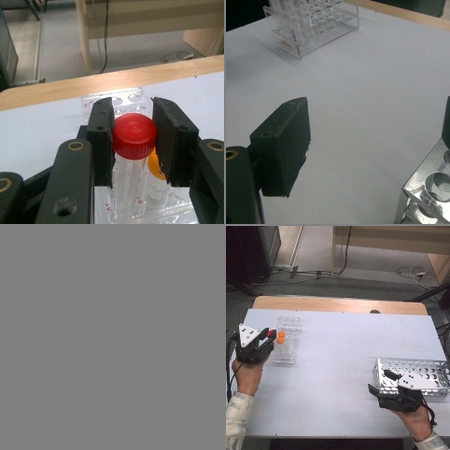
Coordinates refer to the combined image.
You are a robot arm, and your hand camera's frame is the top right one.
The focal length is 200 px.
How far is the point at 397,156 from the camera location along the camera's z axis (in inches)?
8.47

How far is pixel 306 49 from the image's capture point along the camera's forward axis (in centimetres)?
38.2

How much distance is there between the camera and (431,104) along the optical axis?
0.857ft

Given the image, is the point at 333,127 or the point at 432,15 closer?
the point at 333,127

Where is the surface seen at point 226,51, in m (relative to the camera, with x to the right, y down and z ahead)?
(-0.214, -0.117, 0.420)

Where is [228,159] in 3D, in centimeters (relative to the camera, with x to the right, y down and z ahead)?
(-3.4, 1.5, 6.8)

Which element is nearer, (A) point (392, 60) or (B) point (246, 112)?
(B) point (246, 112)

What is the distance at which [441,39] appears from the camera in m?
0.37

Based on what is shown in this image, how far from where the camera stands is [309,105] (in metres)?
0.29

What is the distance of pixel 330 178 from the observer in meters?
0.21

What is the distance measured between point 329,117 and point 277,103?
8.2 cm

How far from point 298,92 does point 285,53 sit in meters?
0.12

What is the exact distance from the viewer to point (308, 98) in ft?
0.98

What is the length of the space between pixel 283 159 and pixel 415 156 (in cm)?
17.4

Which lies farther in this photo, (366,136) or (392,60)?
(392,60)

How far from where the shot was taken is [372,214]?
0.18 meters

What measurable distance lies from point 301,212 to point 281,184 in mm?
133
